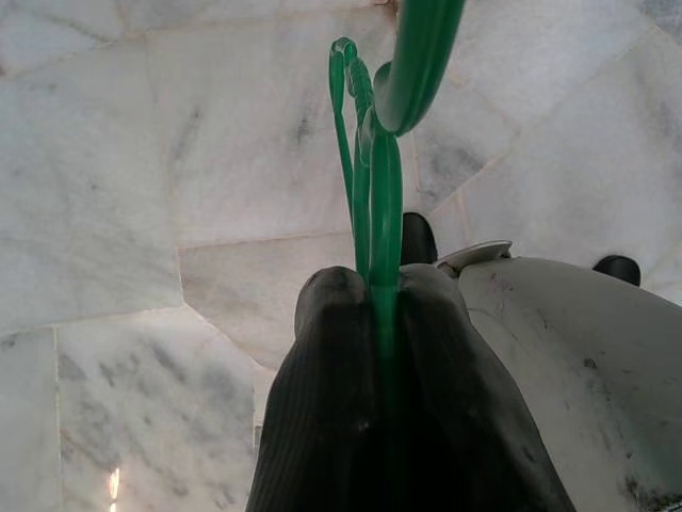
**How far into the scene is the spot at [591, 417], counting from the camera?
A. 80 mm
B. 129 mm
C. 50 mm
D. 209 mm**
B.

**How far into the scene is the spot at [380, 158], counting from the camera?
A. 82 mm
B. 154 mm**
A.

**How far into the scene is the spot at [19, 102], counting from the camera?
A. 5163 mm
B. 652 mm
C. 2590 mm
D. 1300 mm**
B.

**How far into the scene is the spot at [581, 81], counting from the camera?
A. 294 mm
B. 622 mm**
B.

